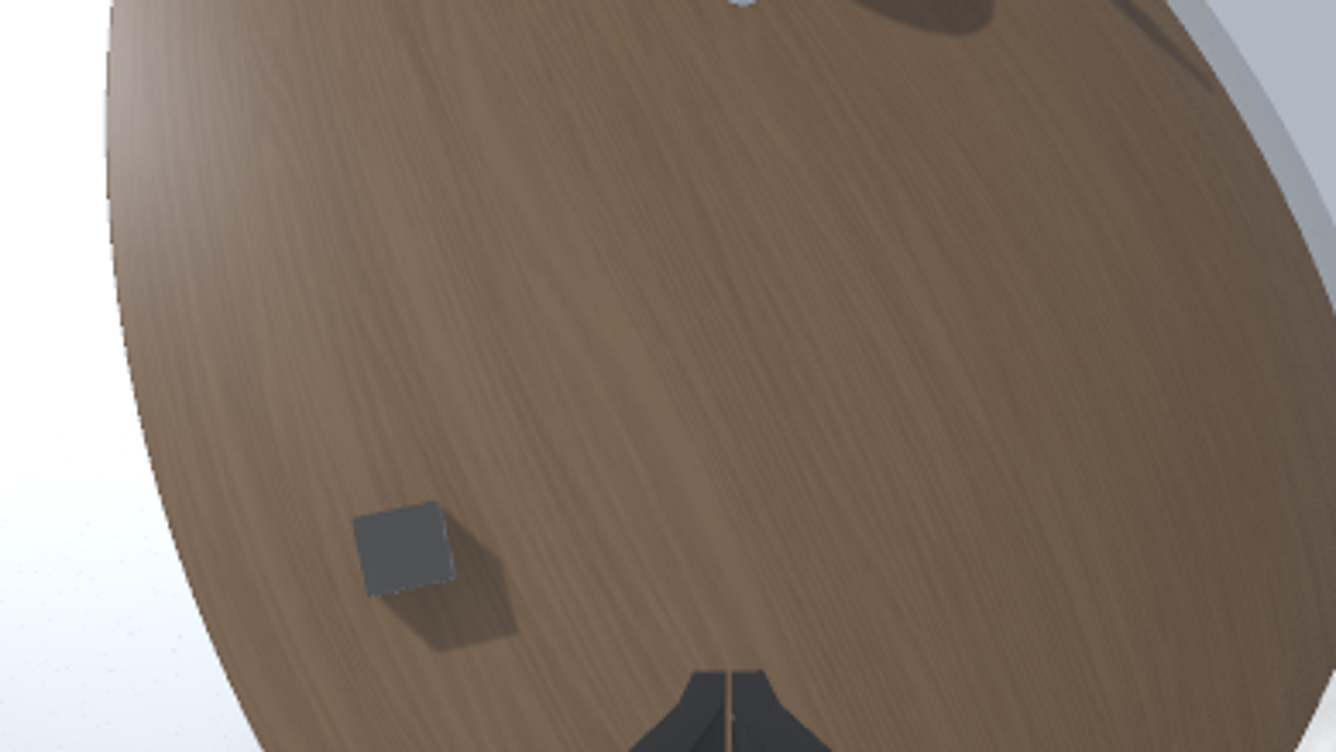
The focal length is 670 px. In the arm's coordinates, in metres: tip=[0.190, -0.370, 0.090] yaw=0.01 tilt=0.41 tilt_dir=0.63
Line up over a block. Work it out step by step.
Block: at (403, 547)
Going straight down, the gripper lands at: (631, 665)
Offset right in the image ≈ -0.076 m
Offset up in the image ≈ 0.037 m
Image right, in the arm's axes = (cos(yaw), sin(yaw)) = (cos(0.01), sin(0.01)) = (1.000, 0.010)
Image up, in the arm's axes = (-sin(yaw), cos(yaw)) = (-0.010, 1.000)
Move = offset right * image right + offset up * image up = -0.076 * (1.000, 0.010) + 0.037 * (-0.010, 1.000) = (-0.076, 0.036) m
New position = tip + move = (0.190, -0.370) + (-0.076, 0.036) = (0.114, -0.334) m
Distance to move = sqrt((-0.076)^2 + 0.036^2) = 0.084 m
Lined up before the move (within 0.02 m)? 0.084 >= 0.02, so no
